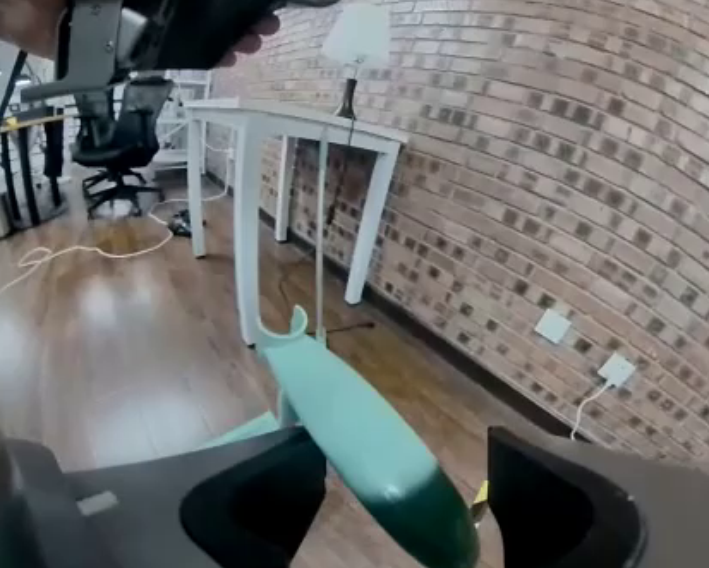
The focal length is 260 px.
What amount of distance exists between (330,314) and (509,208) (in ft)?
2.70

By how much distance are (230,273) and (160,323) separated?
1.412 ft

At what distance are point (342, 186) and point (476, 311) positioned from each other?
0.83m

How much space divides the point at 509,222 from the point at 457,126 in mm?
372

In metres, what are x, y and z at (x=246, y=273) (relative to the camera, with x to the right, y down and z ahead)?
(-0.322, -0.033, 0.763)

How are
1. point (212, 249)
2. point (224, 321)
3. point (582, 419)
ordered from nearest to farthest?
point (582, 419), point (224, 321), point (212, 249)

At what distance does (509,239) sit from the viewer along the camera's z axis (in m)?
0.72

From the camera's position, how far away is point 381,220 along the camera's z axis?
109.2cm

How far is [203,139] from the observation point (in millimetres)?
2674

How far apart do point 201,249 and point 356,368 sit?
1062 millimetres

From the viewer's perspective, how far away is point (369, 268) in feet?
3.97

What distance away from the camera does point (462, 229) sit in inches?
32.84

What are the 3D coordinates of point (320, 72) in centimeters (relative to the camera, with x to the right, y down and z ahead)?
(-21.3, -108.6, 116.1)

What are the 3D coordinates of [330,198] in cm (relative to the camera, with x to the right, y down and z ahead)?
(-12.7, -43.4, 130.0)

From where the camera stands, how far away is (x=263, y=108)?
548 mm

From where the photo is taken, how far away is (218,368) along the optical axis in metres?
0.81

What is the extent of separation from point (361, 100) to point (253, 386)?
1.20 m

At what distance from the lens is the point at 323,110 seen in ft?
3.94

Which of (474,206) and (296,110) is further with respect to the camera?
(474,206)

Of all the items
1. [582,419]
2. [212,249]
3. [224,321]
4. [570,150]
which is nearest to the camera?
[570,150]

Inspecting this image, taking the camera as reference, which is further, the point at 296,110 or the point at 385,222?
the point at 385,222

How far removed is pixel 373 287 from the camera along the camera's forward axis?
48.13 inches
